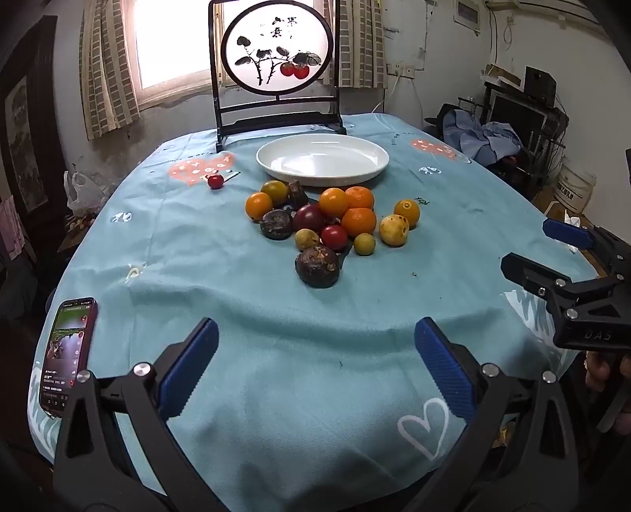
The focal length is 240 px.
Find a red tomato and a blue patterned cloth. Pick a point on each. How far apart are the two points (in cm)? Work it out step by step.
Red tomato: at (334, 237), depth ≈ 27.3 cm
Blue patterned cloth: at (316, 406), depth ≈ 14.9 cm
Gap in the image plane ≈ 12.9 cm
Depth gap = 27.3 − 14.9 = 12.4 cm
Distance = √(gap in the image plane² + depth gap²) = √(12.9² + 12.4²) = 17.9 cm
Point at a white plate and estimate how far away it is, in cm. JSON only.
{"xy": [312, 158], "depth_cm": 48.1}
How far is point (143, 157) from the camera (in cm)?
104.7
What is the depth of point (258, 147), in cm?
54.4
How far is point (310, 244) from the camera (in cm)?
27.0
